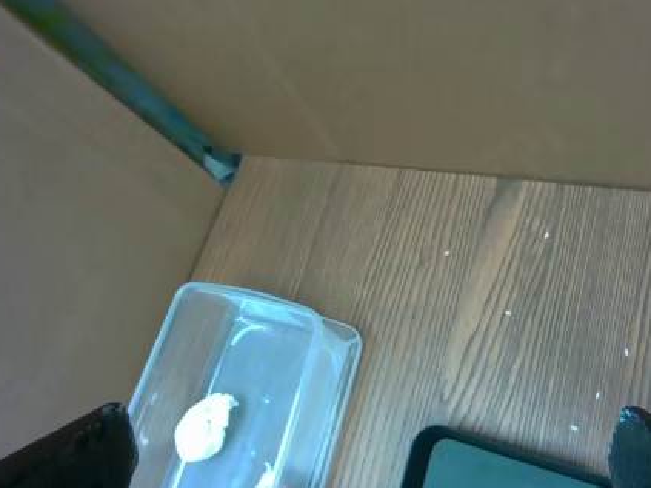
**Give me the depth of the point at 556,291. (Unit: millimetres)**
490

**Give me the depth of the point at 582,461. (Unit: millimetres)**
422

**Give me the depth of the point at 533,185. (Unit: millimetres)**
547

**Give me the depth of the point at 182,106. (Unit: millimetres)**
679

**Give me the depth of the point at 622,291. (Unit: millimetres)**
462

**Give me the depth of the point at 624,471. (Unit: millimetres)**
85

